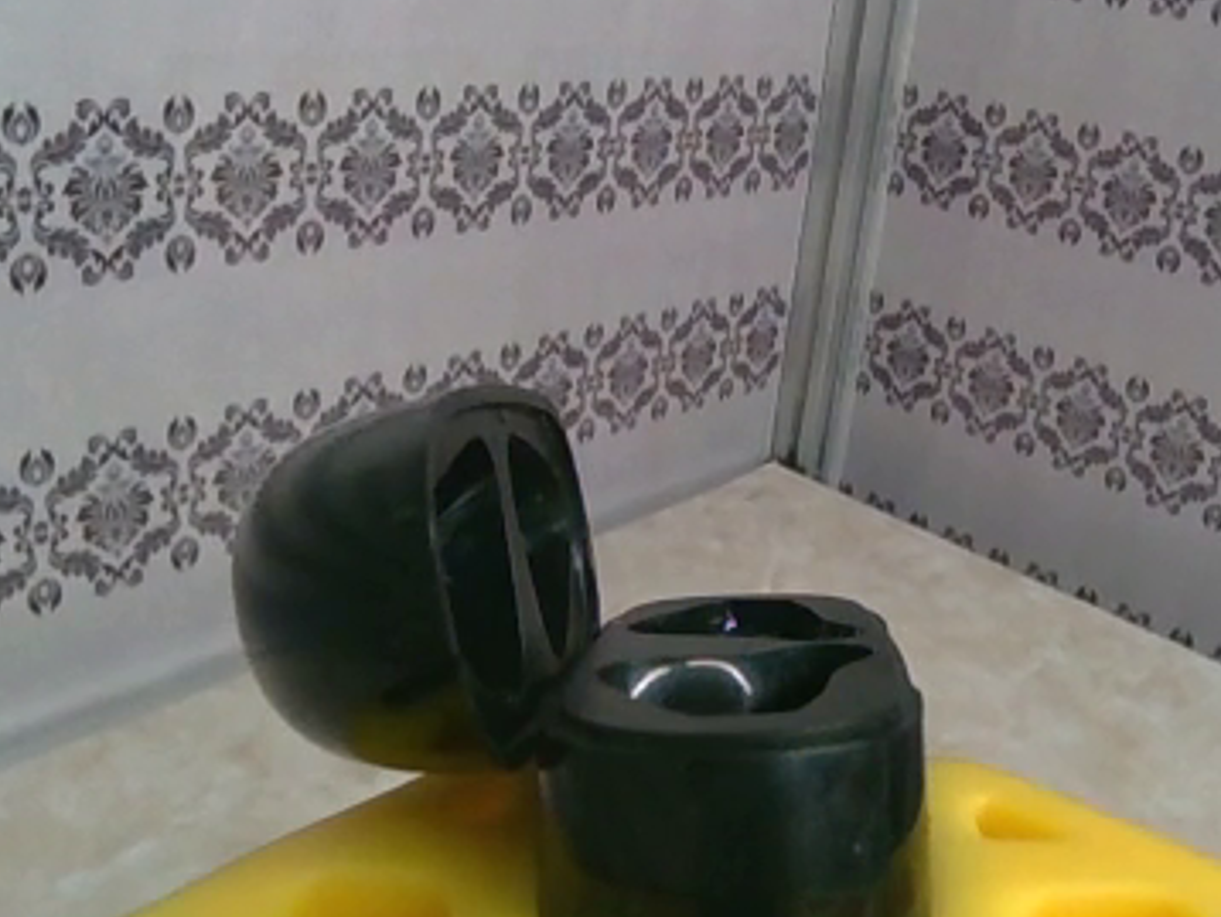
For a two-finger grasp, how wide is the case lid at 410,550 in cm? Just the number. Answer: 2
